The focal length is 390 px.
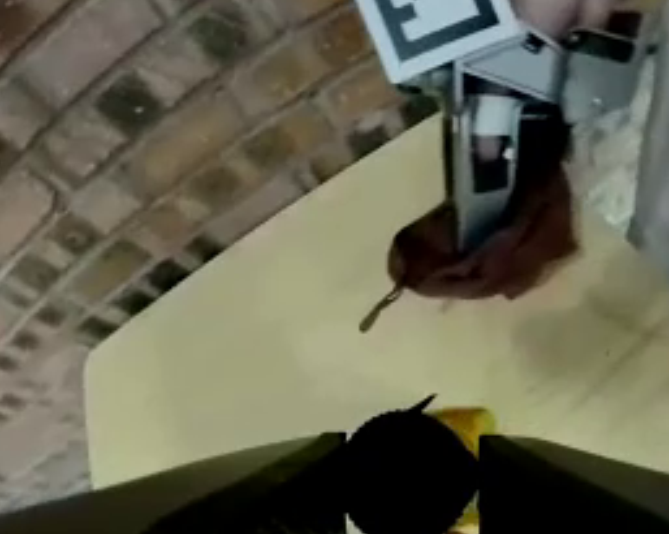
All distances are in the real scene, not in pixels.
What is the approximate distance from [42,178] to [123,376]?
249 millimetres

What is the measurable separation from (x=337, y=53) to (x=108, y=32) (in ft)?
0.641

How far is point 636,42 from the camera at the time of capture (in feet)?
0.501

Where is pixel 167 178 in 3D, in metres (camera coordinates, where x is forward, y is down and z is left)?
(0.381, -0.086, 0.167)

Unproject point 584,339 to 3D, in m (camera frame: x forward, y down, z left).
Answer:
(0.253, 0.057, -0.184)

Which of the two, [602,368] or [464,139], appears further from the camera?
[602,368]

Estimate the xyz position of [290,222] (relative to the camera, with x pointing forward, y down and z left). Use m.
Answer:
(0.445, -0.050, 0.050)

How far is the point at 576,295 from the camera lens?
10.60 inches

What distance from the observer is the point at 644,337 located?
231 mm

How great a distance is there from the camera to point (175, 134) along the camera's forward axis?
1.147 ft

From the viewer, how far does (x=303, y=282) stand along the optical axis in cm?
39.9

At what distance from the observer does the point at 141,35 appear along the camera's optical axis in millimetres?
274

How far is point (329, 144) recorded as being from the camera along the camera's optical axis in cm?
41.5

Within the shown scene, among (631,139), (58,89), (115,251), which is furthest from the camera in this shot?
(631,139)

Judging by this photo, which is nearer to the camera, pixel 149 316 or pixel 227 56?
pixel 227 56

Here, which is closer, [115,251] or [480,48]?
[480,48]

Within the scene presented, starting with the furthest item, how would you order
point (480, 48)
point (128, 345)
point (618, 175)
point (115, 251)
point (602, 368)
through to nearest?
point (618, 175) → point (128, 345) → point (115, 251) → point (602, 368) → point (480, 48)

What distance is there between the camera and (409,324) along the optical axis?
1.068 ft

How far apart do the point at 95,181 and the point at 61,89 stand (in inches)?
3.71

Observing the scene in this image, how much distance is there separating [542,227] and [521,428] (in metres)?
0.147

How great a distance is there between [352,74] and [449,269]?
23.7 cm

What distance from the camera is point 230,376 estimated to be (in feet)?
1.271

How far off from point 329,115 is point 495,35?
0.841 feet
